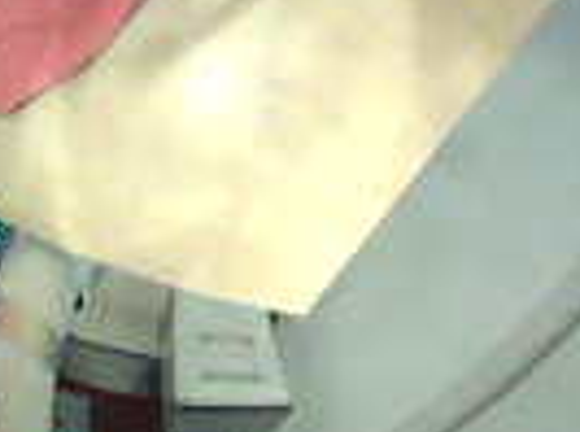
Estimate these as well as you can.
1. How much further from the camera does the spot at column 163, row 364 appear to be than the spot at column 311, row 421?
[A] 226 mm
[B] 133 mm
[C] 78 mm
A
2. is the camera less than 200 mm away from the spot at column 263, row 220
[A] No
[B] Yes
A
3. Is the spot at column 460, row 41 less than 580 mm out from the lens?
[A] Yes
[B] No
A
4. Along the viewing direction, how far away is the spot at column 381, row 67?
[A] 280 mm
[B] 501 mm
A
